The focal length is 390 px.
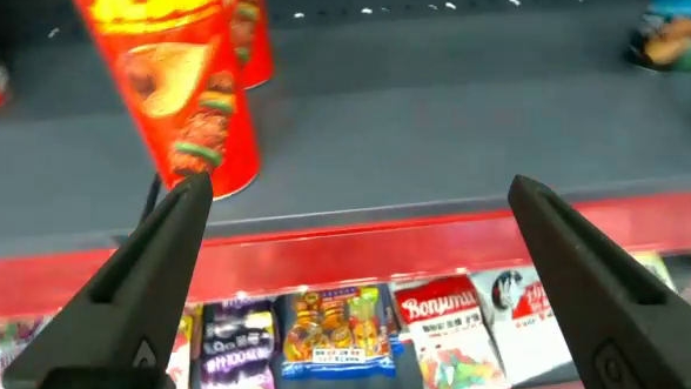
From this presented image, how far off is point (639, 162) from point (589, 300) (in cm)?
22.9

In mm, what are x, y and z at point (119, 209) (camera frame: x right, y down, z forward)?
(-141, 10, 236)

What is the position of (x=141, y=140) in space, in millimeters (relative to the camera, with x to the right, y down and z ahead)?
(-153, -40, 286)

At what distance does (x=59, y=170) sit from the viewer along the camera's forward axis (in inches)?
10.32

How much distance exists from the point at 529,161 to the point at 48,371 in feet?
0.90

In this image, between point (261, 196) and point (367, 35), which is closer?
point (261, 196)

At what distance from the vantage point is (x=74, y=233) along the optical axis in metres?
0.22

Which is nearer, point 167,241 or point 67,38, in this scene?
point 167,241

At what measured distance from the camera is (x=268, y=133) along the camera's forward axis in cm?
29.0

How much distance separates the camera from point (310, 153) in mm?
274

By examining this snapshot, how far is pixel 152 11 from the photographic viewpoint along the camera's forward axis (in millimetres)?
165

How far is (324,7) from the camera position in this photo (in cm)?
42.9

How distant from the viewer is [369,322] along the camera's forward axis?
57.7cm

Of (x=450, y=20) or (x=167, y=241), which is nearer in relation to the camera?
(x=167, y=241)

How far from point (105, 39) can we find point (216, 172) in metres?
0.09

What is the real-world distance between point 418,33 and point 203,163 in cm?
29.7

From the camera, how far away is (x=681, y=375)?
0.07 m

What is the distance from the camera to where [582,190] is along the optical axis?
0.24 meters

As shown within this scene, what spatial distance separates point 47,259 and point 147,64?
132 millimetres

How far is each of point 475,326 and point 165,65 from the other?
0.54m

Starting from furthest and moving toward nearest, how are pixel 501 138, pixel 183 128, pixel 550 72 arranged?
pixel 550 72 → pixel 501 138 → pixel 183 128

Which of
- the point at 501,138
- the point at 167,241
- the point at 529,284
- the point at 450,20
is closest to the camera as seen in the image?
the point at 167,241

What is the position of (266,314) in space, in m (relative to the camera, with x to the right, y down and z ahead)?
(-0.124, 0.188, 0.595)
